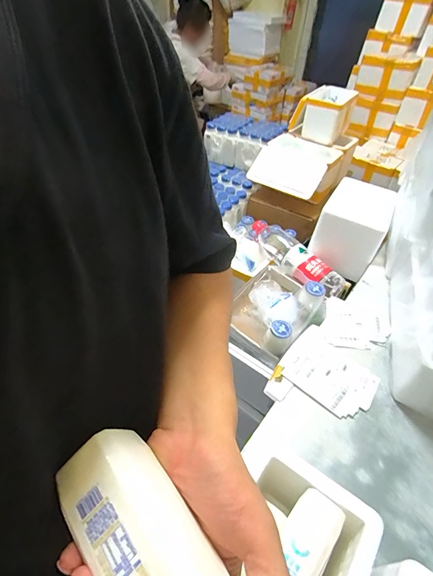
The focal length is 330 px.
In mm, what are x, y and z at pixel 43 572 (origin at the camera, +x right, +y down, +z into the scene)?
(-151, 249, 286)

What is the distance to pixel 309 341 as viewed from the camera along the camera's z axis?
0.707 meters

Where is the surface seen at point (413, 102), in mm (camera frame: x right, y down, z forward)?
(915, -862, 1518)

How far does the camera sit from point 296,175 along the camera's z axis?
1.124m

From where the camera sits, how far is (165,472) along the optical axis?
21.5 centimetres

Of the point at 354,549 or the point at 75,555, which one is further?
the point at 354,549

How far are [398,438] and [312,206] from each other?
2.672 ft

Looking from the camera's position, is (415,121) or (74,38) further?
(415,121)

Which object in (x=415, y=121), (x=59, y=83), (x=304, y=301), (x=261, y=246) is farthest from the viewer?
(x=415, y=121)

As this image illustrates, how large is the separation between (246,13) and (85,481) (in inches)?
112.21

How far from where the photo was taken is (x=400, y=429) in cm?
57.3

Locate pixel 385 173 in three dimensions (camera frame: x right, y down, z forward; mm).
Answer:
(783, -533, 1513)

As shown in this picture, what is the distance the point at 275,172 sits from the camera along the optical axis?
116.3 cm

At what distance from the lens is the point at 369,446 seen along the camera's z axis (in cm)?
55.2

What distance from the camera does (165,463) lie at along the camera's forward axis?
8.49 inches

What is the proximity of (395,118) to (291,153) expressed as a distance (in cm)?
83.2

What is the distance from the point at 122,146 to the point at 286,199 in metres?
1.098

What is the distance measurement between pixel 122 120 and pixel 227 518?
0.226 metres

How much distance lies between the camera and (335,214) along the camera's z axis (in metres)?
0.874

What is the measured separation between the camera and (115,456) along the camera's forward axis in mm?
192

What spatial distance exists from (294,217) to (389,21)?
1257 millimetres

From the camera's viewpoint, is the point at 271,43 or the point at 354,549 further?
the point at 271,43

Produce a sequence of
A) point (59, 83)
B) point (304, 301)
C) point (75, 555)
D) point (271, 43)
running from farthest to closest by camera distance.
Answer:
point (271, 43) → point (304, 301) → point (75, 555) → point (59, 83)
